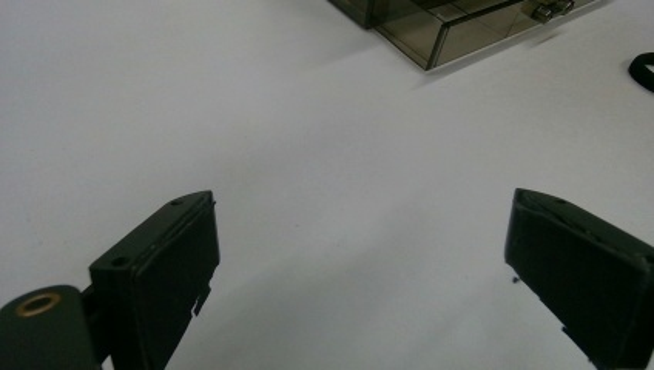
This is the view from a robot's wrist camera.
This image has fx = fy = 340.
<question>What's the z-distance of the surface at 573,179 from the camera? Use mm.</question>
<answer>171 millimetres</answer>
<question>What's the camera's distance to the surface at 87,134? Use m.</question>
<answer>0.168 metres</answer>
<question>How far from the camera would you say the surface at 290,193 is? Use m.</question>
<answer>0.156 metres</answer>
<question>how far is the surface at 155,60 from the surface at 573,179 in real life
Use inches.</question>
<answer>9.7 inches</answer>
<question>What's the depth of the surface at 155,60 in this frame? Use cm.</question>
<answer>20.6 centimetres</answer>
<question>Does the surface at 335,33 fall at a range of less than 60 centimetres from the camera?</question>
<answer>yes</answer>
